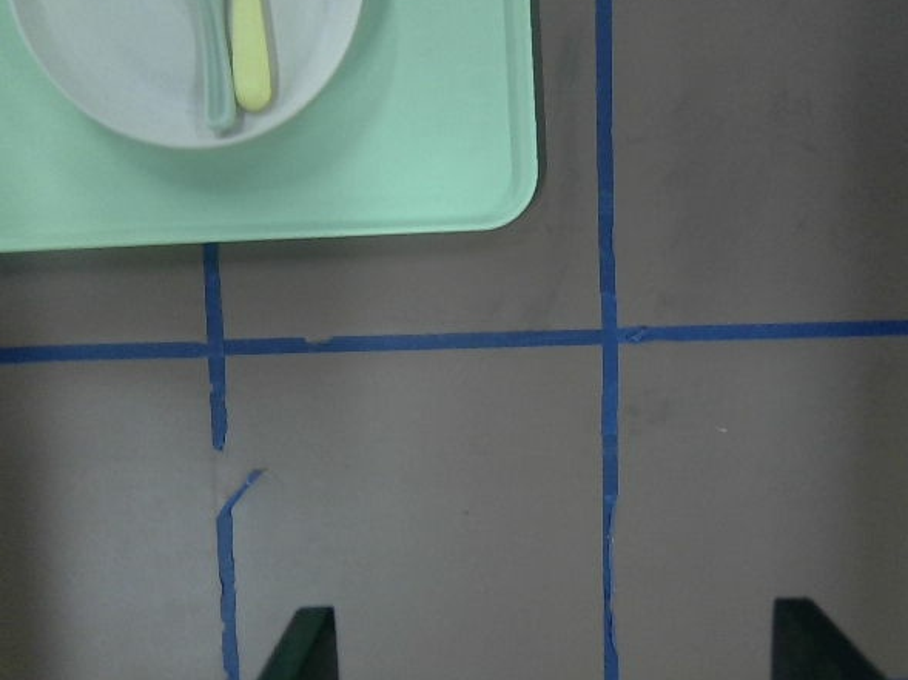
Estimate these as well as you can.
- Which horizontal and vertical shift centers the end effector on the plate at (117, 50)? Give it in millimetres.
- left by 238 mm and up by 214 mm
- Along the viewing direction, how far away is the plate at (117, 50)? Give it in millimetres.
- approximately 421 mm
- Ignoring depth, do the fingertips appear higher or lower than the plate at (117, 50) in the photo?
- lower
